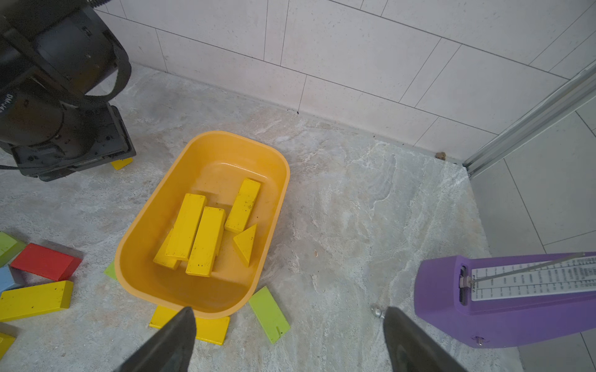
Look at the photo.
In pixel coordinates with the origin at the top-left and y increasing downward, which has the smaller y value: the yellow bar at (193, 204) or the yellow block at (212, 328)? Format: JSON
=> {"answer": "the yellow bar"}
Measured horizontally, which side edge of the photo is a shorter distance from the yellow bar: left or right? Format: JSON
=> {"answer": "left"}
